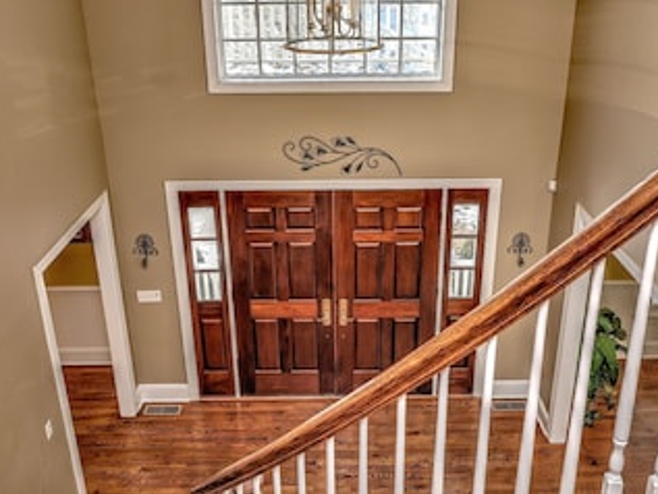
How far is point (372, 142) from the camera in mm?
5146

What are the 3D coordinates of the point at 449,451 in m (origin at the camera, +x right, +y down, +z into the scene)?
(0.87, 1.46, 5.29)

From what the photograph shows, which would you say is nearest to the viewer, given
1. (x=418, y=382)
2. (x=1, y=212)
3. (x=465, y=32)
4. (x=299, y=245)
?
(x=418, y=382)

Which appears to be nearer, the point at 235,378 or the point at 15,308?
the point at 15,308

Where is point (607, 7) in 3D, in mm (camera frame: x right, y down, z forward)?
(1662, -1433, 4159)

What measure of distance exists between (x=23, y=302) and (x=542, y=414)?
3.78 meters

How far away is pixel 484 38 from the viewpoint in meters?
4.78

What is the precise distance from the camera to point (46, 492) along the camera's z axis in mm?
4374

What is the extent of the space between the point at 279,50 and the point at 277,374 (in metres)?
2.71

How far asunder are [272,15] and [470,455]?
3.39m

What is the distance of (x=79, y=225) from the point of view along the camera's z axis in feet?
15.7

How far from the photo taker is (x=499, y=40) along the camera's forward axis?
4783 millimetres

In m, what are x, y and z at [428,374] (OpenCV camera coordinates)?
(0.19, 0.23, 1.35)

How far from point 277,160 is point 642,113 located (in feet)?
8.25

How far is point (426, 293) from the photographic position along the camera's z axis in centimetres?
577

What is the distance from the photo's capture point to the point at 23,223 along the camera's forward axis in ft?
13.0

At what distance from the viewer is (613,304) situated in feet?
21.4

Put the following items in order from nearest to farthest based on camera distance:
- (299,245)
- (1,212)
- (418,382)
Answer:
(418,382) < (1,212) < (299,245)

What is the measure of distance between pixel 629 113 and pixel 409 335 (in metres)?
2.71

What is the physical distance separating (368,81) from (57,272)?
331 cm

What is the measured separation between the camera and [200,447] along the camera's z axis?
18.6 ft

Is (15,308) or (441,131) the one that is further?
(441,131)

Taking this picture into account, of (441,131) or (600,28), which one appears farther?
(441,131)
